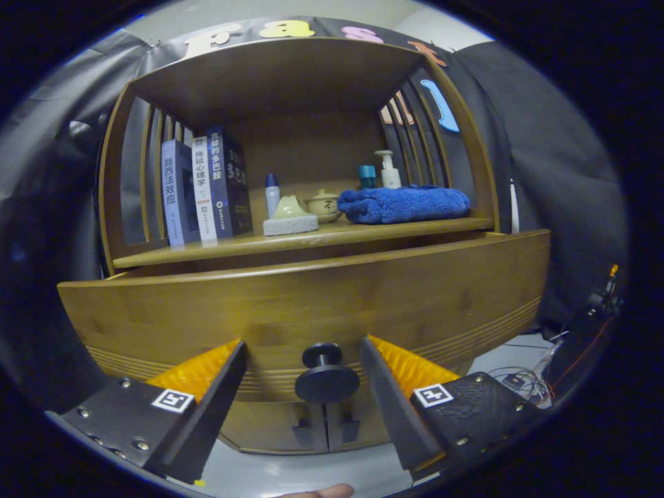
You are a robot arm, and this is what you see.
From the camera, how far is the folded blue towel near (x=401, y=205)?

27.9cm

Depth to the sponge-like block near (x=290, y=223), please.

27.4cm

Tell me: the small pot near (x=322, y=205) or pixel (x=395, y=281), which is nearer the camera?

pixel (x=395, y=281)

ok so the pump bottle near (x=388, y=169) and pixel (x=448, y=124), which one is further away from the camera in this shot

pixel (x=448, y=124)

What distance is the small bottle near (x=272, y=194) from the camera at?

45.0cm

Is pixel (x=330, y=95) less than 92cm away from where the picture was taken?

yes

